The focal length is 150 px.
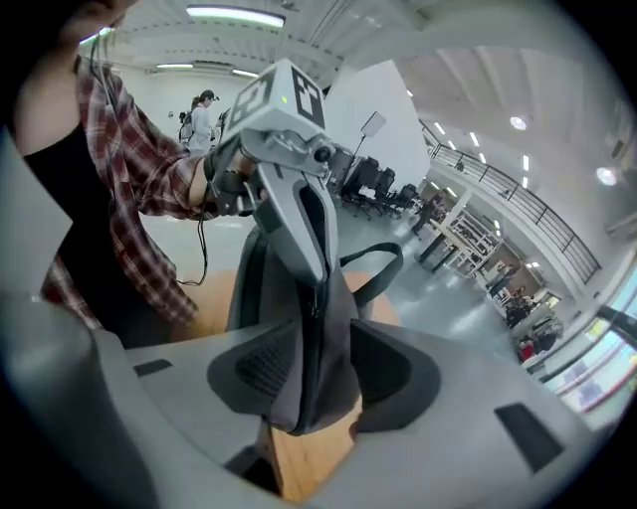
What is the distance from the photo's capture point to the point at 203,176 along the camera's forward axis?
0.158 m

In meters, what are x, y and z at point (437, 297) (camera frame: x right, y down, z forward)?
(2.011, 0.838, 2.176)

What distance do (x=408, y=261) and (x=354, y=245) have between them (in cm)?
121.5

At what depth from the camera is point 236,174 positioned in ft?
0.387

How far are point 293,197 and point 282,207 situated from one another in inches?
0.67

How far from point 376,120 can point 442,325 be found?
3333 mm

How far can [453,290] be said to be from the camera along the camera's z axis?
2.584 metres

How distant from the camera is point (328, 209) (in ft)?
0.505

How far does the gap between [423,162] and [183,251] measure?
6185 mm

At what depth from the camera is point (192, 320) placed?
0.396m

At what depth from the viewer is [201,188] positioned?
16.3 cm

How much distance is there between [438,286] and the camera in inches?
95.42

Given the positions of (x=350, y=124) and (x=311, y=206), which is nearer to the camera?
(x=311, y=206)

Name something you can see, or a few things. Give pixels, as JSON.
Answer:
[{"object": "zipper", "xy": [314, 297]}]

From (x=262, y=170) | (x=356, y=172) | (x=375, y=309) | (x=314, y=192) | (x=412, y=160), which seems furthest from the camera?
(x=412, y=160)

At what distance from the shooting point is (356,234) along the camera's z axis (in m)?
2.516

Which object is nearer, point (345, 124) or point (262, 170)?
point (262, 170)

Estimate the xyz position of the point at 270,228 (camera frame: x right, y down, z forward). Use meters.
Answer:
(-0.039, -0.016, 0.109)
